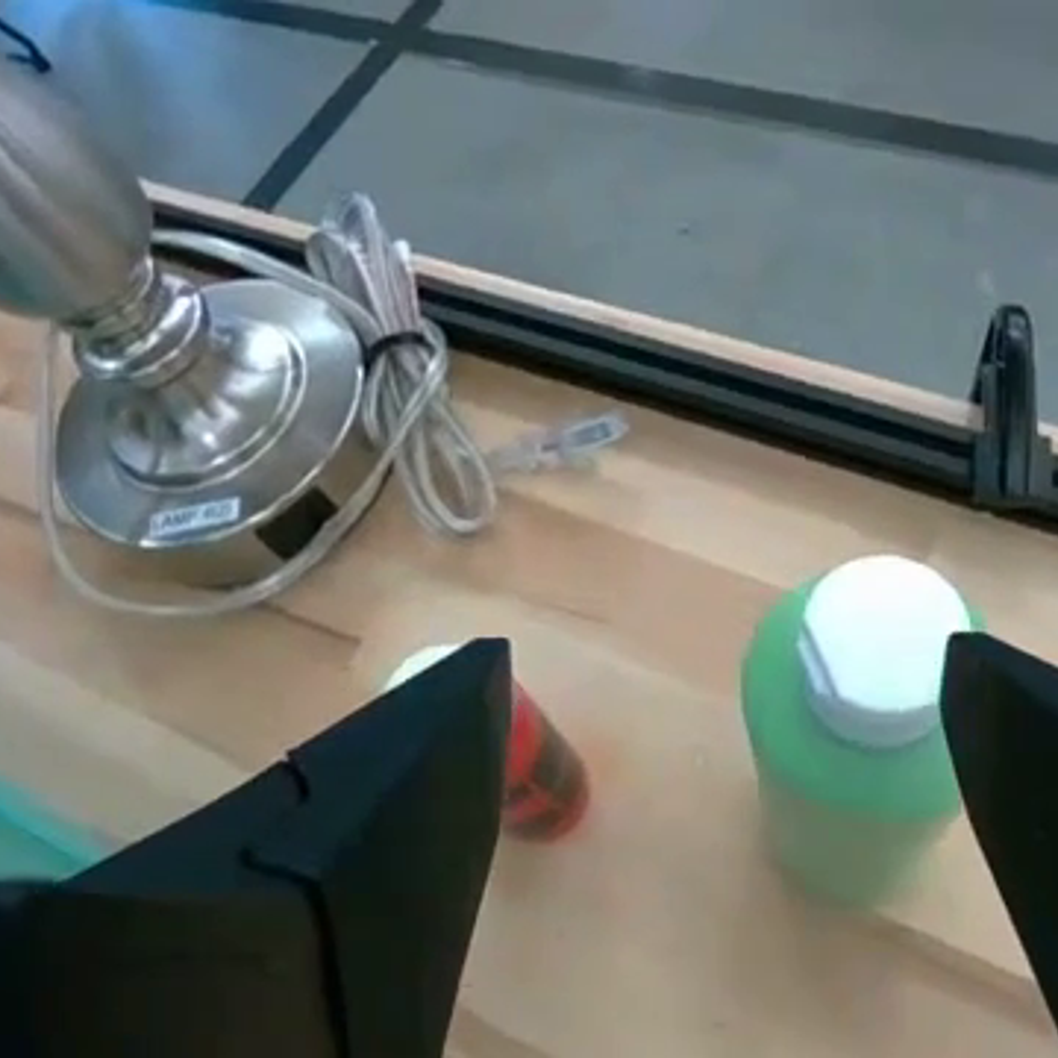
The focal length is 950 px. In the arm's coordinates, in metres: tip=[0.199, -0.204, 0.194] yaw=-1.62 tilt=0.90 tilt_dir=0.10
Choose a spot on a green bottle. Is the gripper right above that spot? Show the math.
Green bottle: pixel (844, 662)
Spot straight below the gripper: (819, 923)
Error right in the image ≈ 0.012 m
Error up in the image ≈ 0.019 m
Image right, in the arm's axes = (cos(yaw), sin(yaw)) = (cos(-1.62), sin(-1.62)) = (-0.049, -0.999)
Image up, in the arm's axes = (-sin(yaw), cos(yaw)) = (0.999, -0.049)
Move = error right · image right + error up · image up = 0.012 · (-0.049, -0.999) + 0.019 · (0.999, -0.049) = (0.018, -0.013) m
Goal = tip + move = (0.199, -0.204) + (0.018, -0.013) = (0.217, -0.217) m
Length of the move = √(0.018² + (-0.013)²) = 0.022 m
Lined up (within 0.02 m)? 0.022 ≥ 0.02, so no
